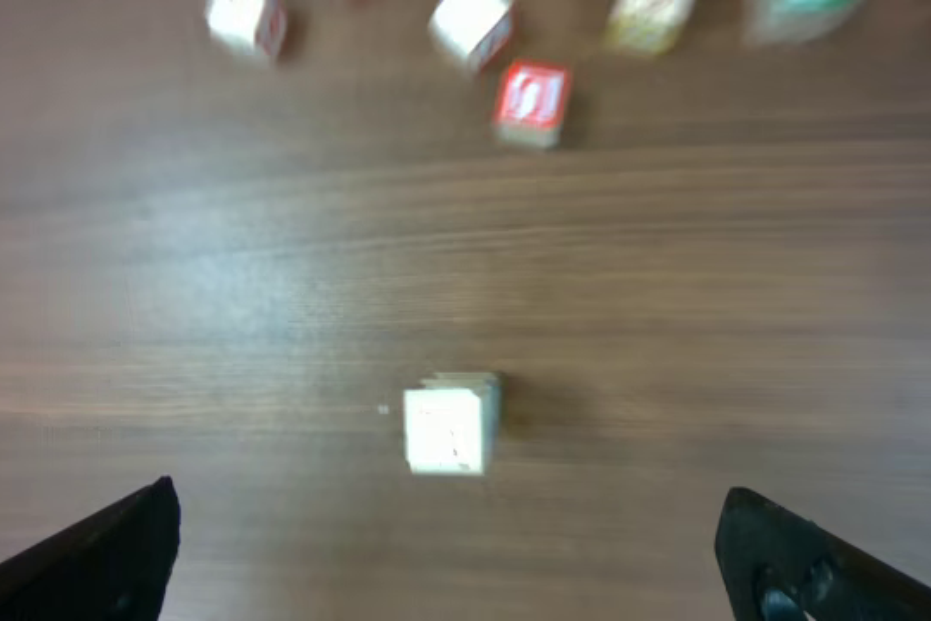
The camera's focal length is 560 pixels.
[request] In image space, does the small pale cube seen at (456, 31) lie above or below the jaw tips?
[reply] above
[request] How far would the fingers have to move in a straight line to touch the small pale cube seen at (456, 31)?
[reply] 0.270 m
